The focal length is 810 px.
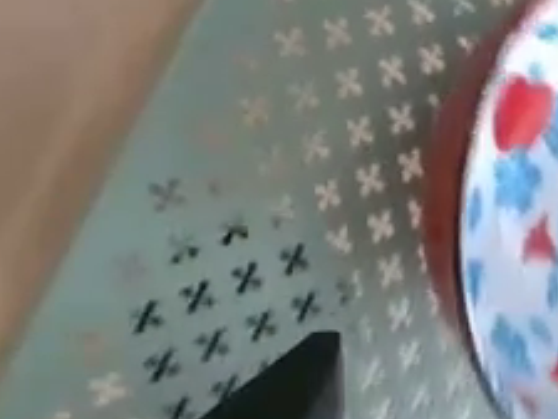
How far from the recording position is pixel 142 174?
163 millimetres

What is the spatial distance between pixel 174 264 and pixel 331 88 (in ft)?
0.163

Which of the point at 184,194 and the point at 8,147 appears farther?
the point at 8,147

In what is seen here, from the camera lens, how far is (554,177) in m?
0.195

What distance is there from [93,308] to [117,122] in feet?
0.471

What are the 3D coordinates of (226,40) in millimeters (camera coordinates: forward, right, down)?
(165, -10, -34)

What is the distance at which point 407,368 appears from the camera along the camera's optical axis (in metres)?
0.191

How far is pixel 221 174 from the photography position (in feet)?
0.553

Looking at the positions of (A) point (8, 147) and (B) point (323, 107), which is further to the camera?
(A) point (8, 147)

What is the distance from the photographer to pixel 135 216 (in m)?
0.163

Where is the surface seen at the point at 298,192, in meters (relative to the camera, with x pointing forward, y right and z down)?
(0.175, 0.005, -0.004)

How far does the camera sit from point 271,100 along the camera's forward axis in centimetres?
17.0

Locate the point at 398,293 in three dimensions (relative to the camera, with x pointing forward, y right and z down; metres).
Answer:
(0.187, 0.028, 0.020)

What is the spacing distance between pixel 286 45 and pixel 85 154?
0.465 ft

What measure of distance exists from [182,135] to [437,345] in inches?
3.16

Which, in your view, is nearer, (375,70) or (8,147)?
(375,70)

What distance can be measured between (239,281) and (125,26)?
0.495 ft

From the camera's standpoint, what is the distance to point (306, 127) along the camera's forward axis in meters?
0.174

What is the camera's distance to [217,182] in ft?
0.552

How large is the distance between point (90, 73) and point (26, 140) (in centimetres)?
3.1

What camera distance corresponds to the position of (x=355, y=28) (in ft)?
0.575
